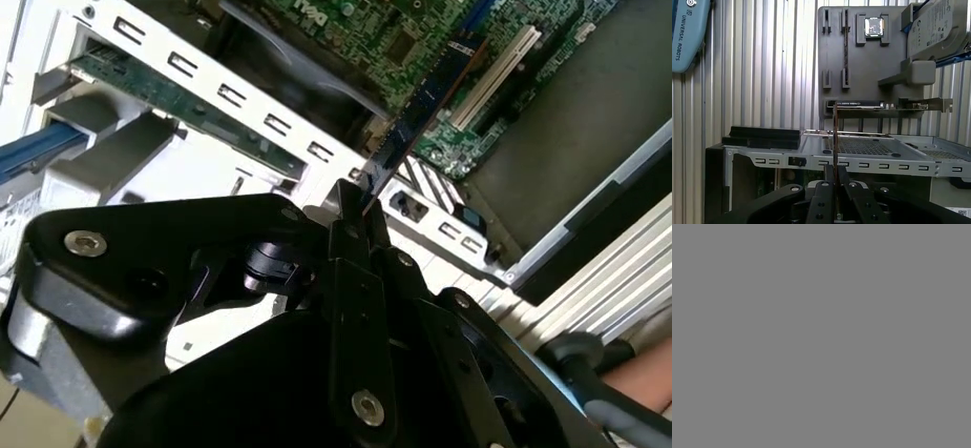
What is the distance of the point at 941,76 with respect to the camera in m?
0.363

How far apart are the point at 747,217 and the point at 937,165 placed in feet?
0.652

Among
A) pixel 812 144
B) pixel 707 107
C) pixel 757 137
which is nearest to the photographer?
pixel 757 137

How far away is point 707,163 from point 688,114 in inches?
8.79

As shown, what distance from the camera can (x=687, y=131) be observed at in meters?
0.366

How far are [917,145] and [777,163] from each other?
262 millimetres

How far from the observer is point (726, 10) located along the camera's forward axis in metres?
0.351

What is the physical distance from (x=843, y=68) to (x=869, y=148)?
6.88 inches

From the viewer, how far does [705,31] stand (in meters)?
0.352

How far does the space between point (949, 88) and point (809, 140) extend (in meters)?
0.301

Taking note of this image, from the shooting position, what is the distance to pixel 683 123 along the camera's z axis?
36.5cm

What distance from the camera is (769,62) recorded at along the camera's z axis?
35.6cm

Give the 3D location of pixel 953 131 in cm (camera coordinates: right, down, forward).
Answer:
(26.6, 3.5, 37.0)

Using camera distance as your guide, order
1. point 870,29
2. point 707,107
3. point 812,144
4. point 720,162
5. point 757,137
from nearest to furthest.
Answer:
point 720,162
point 757,137
point 812,144
point 870,29
point 707,107

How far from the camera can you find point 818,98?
361 mm

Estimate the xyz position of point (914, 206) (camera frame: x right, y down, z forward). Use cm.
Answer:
(4.8, 4.8, 9.4)

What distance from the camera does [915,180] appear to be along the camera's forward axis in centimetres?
25.3

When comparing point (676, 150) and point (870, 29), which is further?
point (676, 150)

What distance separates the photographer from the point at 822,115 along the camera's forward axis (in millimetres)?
361

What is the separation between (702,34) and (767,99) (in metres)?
0.157

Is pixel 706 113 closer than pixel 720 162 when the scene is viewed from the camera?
No

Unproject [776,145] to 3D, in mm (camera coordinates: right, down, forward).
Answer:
(-54, 37, 216)

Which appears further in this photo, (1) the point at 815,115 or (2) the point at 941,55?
(1) the point at 815,115
